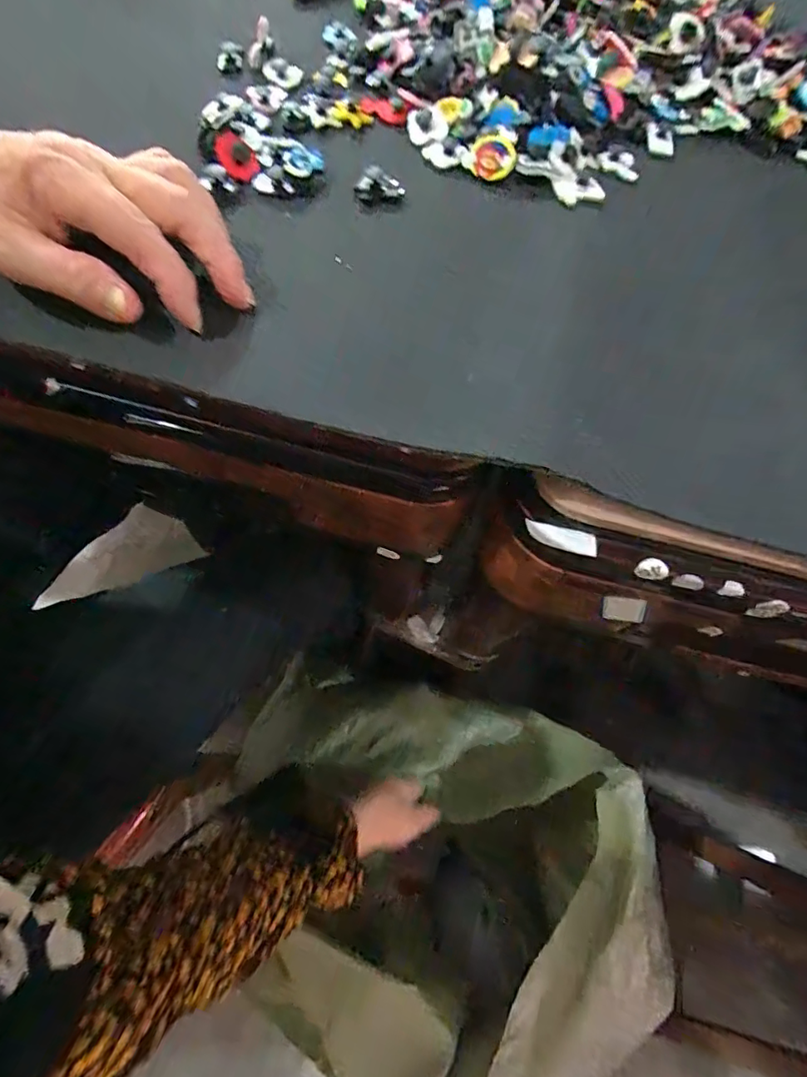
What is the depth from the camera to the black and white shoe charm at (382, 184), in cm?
30.1
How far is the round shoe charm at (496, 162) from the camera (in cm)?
31.2
